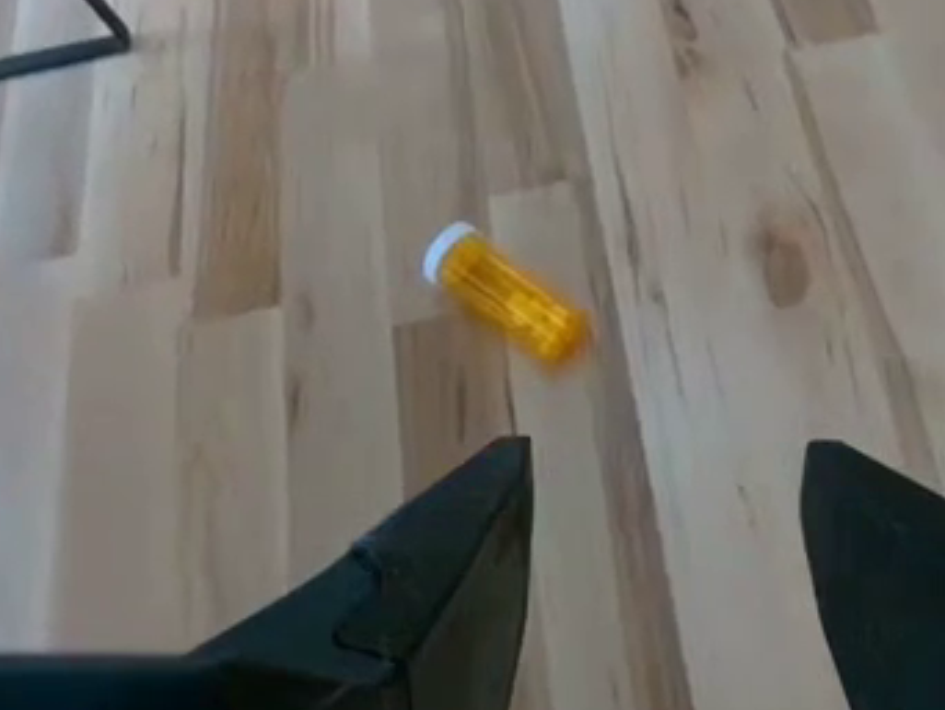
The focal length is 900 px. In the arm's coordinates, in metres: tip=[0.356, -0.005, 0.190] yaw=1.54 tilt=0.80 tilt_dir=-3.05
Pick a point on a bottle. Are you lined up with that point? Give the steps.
Bottle: pixel (471, 269)
Where the gripper would land if lowered straight down: (715, 647)
Offset right in the image ≈ -0.082 m
Offset up in the image ≈ 0.132 m
Image right, in the arm's axes = (cos(yaw), sin(yaw)) = (cos(1.54), sin(1.54)) = (0.031, 1.000)
Image up, in the arm's axes = (-sin(yaw), cos(yaw)) = (-1.000, 0.031)
Move = offset right * image right + offset up * image up = -0.082 * (0.031, 1.000) + 0.132 * (-1.000, 0.031) = (-0.135, -0.078) m
Goal = tip + move = (0.356, -0.005) + (-0.135, -0.078) = (0.221, -0.083) m
Length of the move = sqrt((-0.135)^2 + (-0.078)^2) = 0.156 m
Lined up (within 0.02 m)? 0.156 >= 0.02, so no
